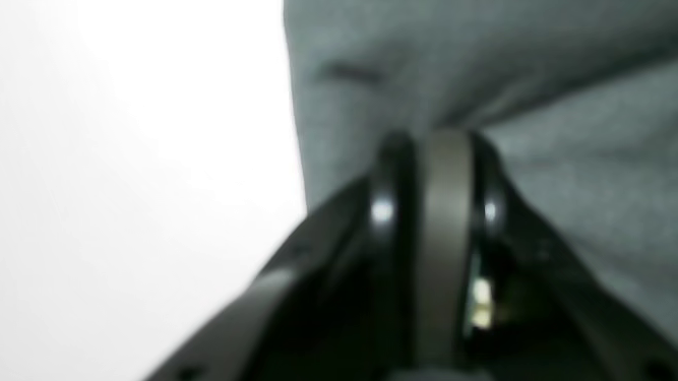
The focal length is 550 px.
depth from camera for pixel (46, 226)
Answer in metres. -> 0.116
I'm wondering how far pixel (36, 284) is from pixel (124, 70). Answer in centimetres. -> 4.8
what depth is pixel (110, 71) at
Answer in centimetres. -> 10.6
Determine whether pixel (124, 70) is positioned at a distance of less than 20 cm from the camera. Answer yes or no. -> yes
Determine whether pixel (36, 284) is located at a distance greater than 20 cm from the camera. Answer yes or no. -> no
